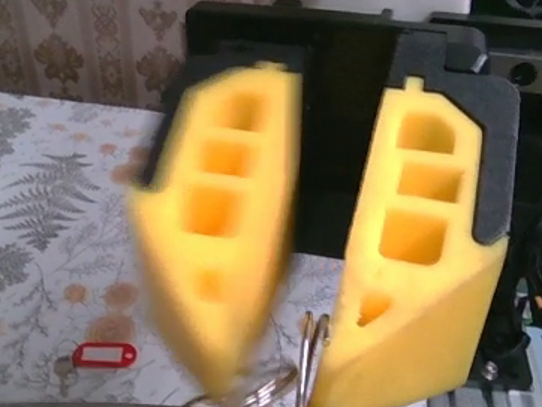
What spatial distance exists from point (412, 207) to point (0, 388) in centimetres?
41.9

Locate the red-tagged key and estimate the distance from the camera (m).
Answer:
[104,355], 0.452 m

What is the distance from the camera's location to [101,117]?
0.728 metres

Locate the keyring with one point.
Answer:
(310, 341)

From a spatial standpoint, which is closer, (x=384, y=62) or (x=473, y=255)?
(x=473, y=255)

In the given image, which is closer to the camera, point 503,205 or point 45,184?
point 503,205

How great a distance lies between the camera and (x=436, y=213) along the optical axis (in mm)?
99

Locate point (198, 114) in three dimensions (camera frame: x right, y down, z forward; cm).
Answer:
(-1.4, -1.7, 11.6)

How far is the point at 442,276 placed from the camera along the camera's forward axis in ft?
0.301

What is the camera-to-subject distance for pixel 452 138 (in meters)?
0.109

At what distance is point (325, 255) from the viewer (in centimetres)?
16.7

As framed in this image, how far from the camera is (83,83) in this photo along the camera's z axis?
0.813m

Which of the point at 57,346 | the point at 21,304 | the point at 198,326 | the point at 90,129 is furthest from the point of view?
the point at 90,129

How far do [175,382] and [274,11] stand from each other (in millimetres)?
360

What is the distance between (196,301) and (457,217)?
0.045 meters

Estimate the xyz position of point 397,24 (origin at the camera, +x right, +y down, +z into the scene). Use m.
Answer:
(0.028, -0.040, 0.131)

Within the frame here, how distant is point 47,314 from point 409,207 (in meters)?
0.445

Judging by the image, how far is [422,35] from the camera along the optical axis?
12.7cm

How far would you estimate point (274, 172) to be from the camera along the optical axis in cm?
10.7
